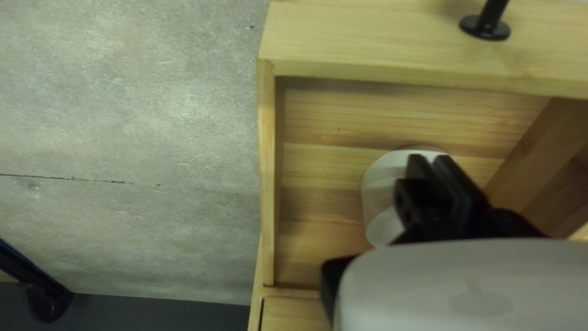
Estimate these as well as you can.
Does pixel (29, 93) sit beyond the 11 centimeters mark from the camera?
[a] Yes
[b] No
[a]
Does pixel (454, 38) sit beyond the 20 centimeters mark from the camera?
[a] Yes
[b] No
[b]
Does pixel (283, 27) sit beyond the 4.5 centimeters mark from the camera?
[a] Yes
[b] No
[a]
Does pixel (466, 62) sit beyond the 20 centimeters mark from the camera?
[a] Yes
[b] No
[b]
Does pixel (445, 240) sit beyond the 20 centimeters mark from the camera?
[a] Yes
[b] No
[b]
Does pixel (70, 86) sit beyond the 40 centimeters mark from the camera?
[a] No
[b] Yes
[a]
